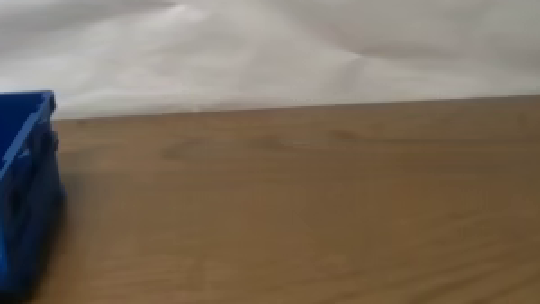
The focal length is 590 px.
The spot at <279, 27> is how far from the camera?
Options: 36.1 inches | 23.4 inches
23.4 inches
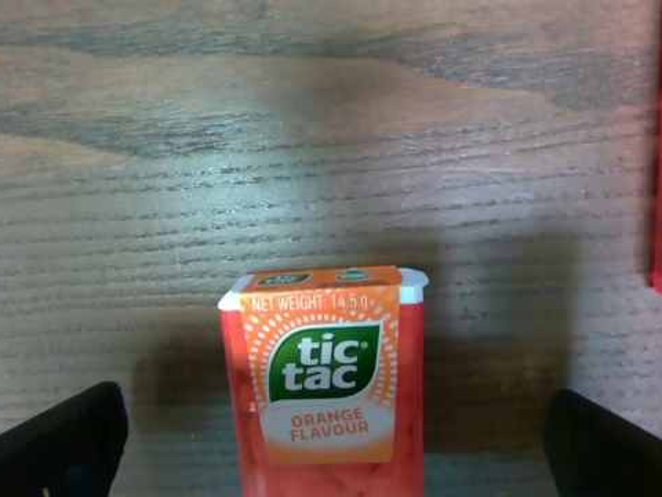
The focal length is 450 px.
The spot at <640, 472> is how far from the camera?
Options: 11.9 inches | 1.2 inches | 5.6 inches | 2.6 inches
2.6 inches
